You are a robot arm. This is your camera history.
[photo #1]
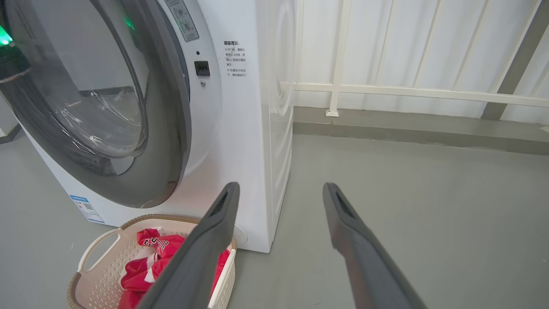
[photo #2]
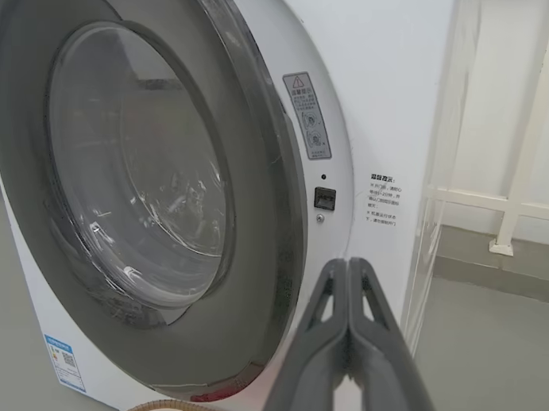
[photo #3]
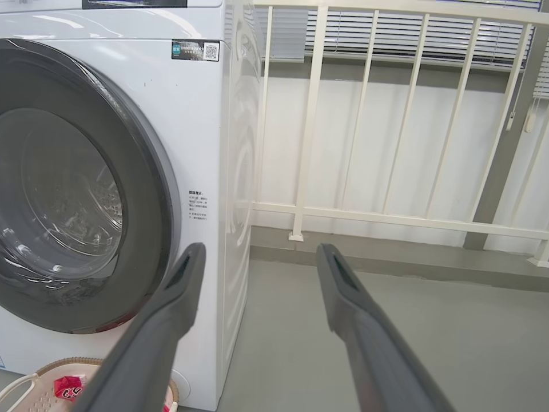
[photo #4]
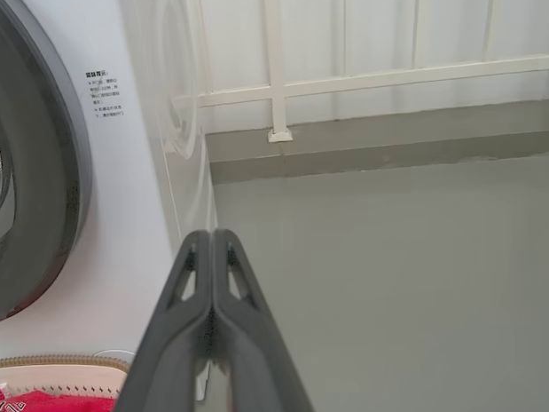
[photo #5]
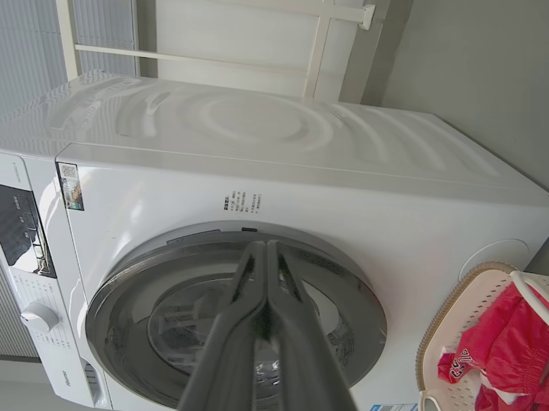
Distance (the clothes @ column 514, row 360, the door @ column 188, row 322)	48.5 centimeters
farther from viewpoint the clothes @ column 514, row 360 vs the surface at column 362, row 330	the surface at column 362, row 330
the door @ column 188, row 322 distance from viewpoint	58.5 centimeters
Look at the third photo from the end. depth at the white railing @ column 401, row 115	124.5 centimeters
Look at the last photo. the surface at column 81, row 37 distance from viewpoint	106.0 centimeters
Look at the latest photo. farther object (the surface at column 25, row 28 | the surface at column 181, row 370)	the surface at column 25, row 28
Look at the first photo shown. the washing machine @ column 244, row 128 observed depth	34.4 centimeters
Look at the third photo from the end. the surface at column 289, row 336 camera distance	81.7 centimeters
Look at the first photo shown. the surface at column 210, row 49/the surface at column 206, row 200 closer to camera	the surface at column 210, row 49
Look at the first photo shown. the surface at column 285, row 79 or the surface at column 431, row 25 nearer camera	the surface at column 285, row 79
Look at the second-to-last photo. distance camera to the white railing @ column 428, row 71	124.6 centimeters
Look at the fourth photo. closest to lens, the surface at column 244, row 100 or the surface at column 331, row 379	the surface at column 331, row 379
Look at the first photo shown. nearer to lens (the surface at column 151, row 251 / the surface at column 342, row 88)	the surface at column 151, row 251
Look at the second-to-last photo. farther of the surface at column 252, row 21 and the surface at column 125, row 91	the surface at column 252, row 21
